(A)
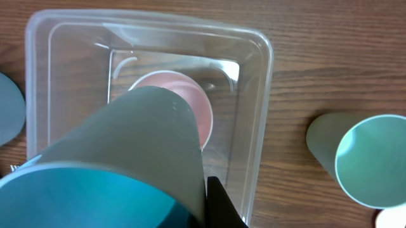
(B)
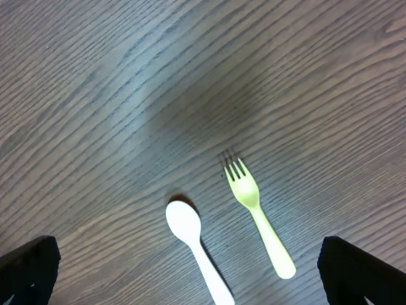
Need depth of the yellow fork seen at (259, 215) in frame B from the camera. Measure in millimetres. 295
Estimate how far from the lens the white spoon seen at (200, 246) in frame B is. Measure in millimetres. 304
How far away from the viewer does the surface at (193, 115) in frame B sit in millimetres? 267
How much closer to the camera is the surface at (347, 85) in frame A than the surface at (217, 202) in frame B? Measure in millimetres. 63
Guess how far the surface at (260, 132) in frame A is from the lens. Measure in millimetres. 149
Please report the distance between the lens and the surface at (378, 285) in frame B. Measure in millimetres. 68
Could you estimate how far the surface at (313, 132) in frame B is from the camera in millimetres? 279
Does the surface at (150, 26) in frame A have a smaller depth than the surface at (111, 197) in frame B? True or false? true
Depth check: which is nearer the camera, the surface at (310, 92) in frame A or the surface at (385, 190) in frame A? surface at (385, 190) in frame A
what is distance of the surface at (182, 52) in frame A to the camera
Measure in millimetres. 239
